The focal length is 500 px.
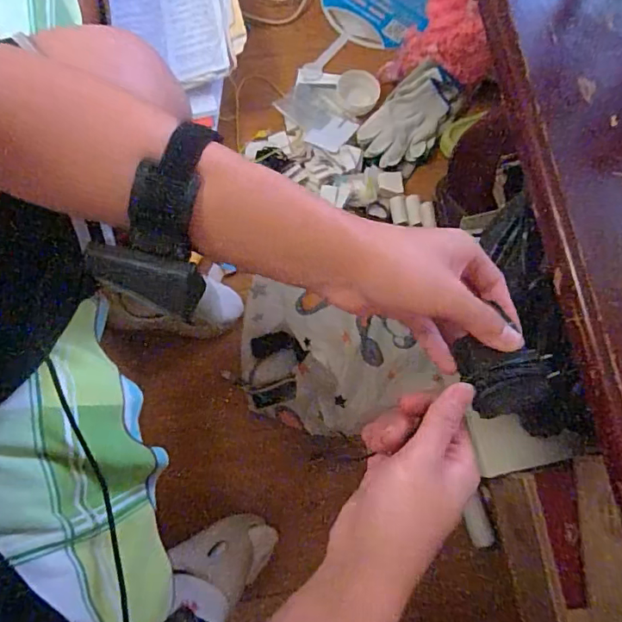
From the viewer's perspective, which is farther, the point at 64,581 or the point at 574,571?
the point at 574,571

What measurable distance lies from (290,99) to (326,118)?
100 millimetres

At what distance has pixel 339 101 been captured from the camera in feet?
3.420

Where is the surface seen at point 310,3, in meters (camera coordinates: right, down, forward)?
(-0.001, -0.682, 1.110)

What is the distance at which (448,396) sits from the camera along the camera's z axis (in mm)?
317

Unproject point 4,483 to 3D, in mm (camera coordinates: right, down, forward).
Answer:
(-276, 156, 451)

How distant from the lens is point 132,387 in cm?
60.1

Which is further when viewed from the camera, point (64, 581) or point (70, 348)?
point (70, 348)

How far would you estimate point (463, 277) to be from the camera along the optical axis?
1.024ft

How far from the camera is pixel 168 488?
2.752 ft

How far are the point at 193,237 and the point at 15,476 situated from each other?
1.033 feet

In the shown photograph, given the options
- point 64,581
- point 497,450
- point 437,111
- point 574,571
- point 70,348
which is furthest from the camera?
point 437,111

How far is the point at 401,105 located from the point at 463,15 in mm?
188

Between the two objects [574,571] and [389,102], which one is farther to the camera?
[389,102]

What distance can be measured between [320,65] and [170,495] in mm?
900

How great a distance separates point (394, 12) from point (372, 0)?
55mm

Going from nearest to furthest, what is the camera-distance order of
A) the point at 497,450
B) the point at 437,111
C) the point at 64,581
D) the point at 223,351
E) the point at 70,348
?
the point at 64,581
the point at 70,348
the point at 497,450
the point at 223,351
the point at 437,111

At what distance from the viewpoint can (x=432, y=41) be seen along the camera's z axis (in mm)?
955

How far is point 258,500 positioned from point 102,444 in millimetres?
388

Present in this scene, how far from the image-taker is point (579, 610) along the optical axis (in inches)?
22.64

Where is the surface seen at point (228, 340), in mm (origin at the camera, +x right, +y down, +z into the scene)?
(-148, 54, 900)

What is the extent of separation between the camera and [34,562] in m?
0.440

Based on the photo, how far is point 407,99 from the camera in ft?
3.290
